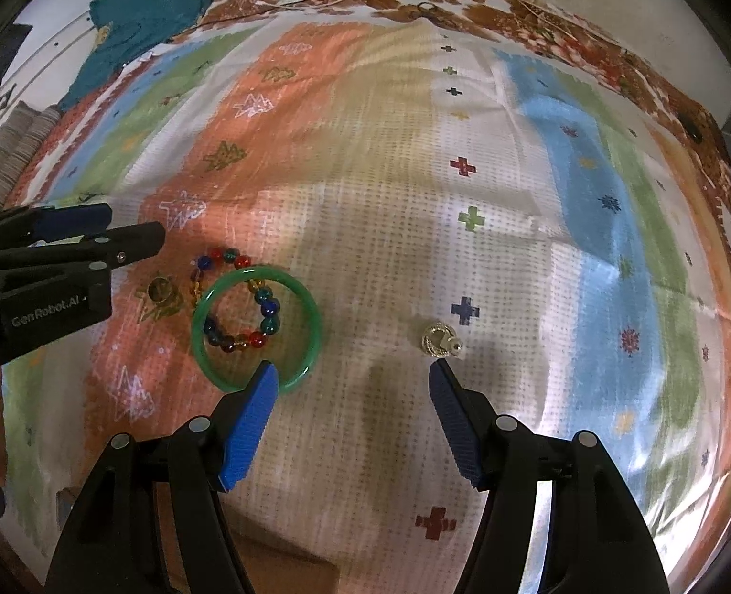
From the look of it, the point at (487, 394) is 5.5 inches from the camera.
From where the picture was taken, the point at (183, 210) is about 6.7 inches away.
Between the point at (440, 317) and the point at (558, 464), the greater distance from the camera belongs to the point at (440, 317).
Of the point at (415, 281) and the point at (150, 455), the one sitting further away is the point at (415, 281).
Going straight from the point at (415, 281) to the point at (558, 464) covers 4.8 inches.
In camera coordinates, the point at (358, 180) has a depth of 6.9 inches.
